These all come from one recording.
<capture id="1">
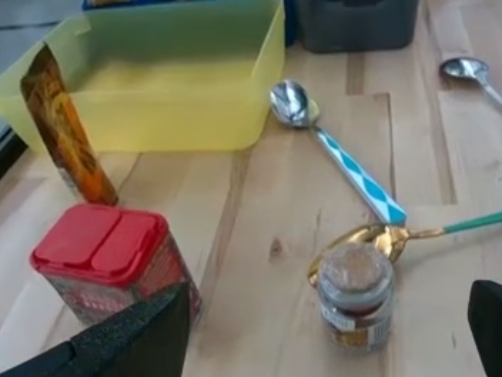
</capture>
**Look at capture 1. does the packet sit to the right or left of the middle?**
left

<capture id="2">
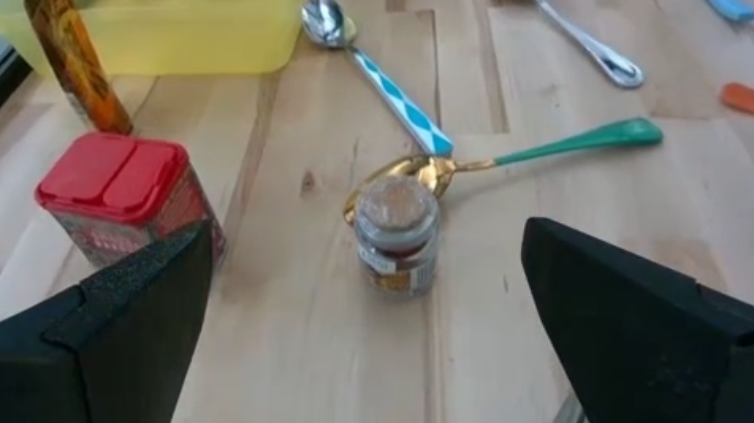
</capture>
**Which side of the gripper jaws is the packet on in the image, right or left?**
left

